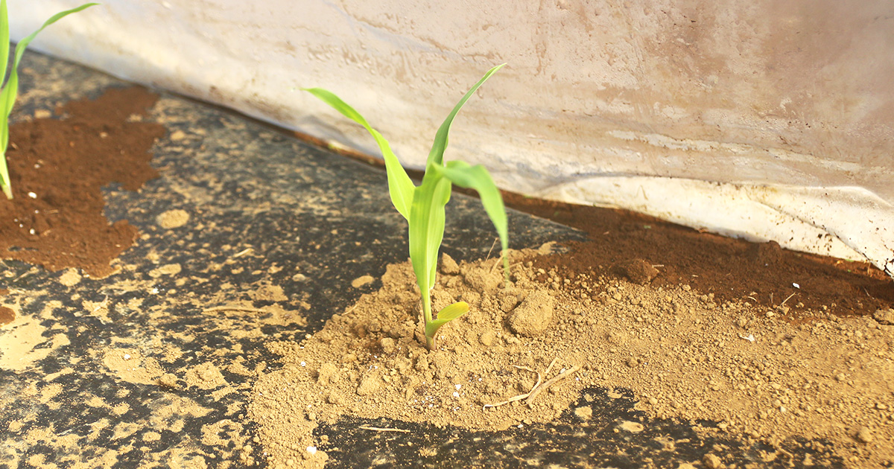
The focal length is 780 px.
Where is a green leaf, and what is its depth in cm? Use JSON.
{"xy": [392, 161], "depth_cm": 53.8}
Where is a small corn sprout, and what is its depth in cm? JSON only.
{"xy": [432, 201], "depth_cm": 52.5}
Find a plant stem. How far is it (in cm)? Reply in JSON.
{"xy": [428, 318], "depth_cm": 57.5}
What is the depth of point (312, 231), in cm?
75.9
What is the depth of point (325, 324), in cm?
64.4
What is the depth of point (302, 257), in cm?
72.4
